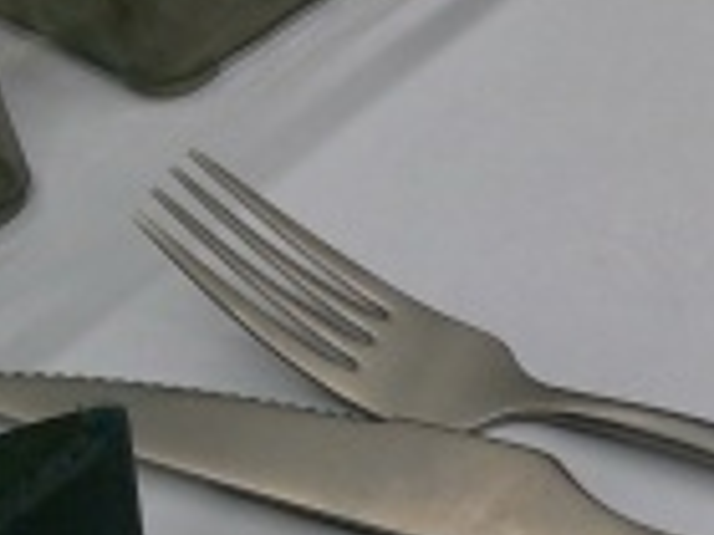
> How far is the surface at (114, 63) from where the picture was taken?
roughly 239 mm
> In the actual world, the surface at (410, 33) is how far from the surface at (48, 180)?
roughly 81 mm
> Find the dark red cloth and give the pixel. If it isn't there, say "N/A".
N/A
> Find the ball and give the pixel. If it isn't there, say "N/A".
N/A
